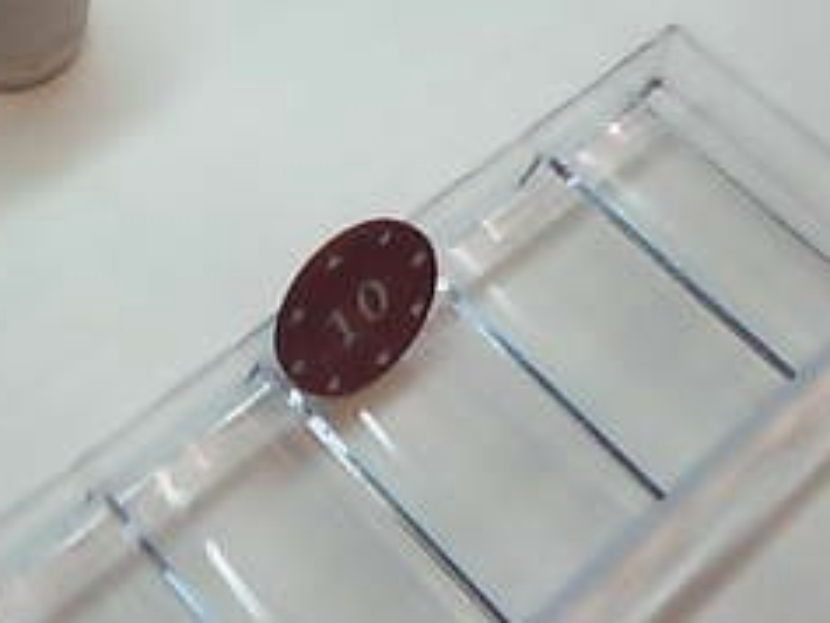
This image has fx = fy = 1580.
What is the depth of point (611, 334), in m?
0.333
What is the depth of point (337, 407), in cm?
31.9
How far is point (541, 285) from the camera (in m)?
0.339
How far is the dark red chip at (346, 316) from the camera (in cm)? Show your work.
True size ≈ 3.8 cm
Edges: (286, 377), (424, 238)
Size in the image = √((424 − 286)² + (377 − 238)²) = 196 px
Distance = focal length × true size / size in the image = 1580 × 3.8 / 196 = 30.6 cm
